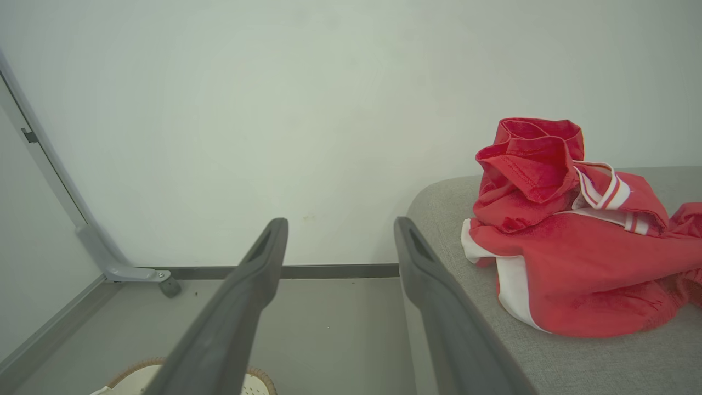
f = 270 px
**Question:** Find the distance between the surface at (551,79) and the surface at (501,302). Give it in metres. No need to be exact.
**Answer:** 0.47

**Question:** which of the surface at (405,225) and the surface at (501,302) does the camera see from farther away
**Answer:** surface at (501,302)

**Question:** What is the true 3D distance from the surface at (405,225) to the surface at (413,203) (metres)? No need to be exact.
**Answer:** 0.48

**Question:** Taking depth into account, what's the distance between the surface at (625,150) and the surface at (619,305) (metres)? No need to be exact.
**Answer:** 0.52

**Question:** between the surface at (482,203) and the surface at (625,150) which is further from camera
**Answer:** surface at (625,150)

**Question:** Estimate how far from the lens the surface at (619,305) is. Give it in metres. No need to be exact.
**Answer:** 0.21

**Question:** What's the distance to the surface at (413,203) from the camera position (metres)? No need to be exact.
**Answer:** 0.58

